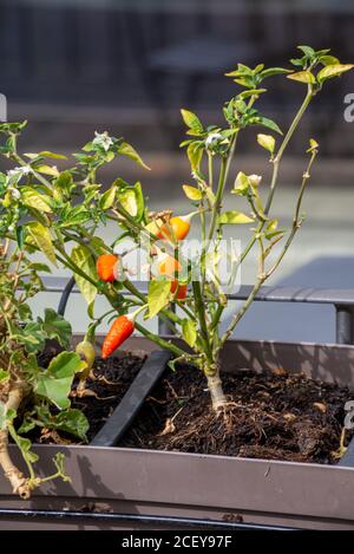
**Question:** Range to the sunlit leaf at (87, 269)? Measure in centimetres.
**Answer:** 135 centimetres

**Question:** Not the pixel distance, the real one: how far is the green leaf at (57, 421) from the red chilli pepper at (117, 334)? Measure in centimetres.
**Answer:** 9 centimetres

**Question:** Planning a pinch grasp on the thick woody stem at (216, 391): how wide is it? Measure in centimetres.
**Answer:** 1 centimetre

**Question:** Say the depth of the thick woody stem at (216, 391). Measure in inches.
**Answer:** 53 inches

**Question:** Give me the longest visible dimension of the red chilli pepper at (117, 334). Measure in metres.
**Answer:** 0.04 metres

